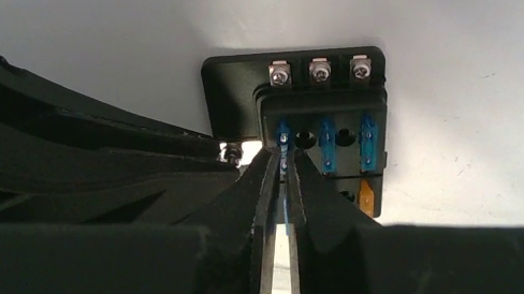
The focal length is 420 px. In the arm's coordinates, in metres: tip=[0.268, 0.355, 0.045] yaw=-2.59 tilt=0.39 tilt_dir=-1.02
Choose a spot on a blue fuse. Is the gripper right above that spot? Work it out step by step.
Blue fuse: at (368, 127)
Where the gripper would land: (273, 156)
Gap right in the picture ≈ 0.034 m
Gap up in the picture ≈ 0.010 m
Picture right, in the arm's axes = (cos(yaw), sin(yaw)) = (cos(-2.59), sin(-2.59)) = (-0.852, -0.524)
Picture up, in the arm's axes = (-sin(yaw), cos(yaw)) = (0.524, -0.852)
Move = gap right × picture right + gap up × picture up = 0.034 × (-0.852, -0.524) + 0.010 × (0.524, -0.852) = (-0.024, -0.026) m
Goal = tip + move = (0.268, 0.355) + (-0.024, -0.026) = (0.244, 0.329) m
Distance to move = √((-0.024)² + (-0.026)²) = 0.035 m
Lined up (within 0.02 m)? 0.035 ≥ 0.02, so no
